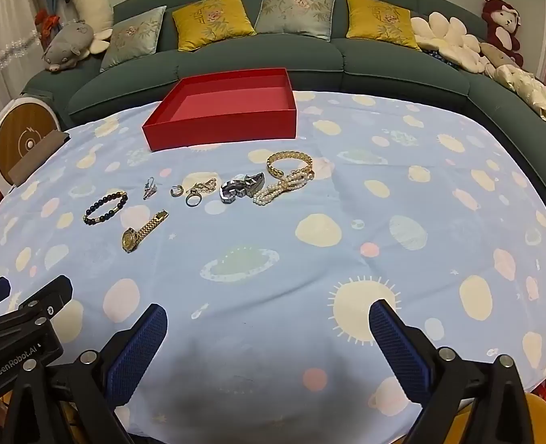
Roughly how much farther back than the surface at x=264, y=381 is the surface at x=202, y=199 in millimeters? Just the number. 127
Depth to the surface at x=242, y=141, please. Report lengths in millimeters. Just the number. 364
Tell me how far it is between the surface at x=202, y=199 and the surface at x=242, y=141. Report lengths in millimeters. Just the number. 128
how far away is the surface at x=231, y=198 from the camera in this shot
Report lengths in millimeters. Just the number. 280
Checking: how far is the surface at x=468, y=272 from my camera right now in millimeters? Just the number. 205
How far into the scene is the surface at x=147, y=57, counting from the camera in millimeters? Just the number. 986
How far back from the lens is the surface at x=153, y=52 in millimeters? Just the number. 1035
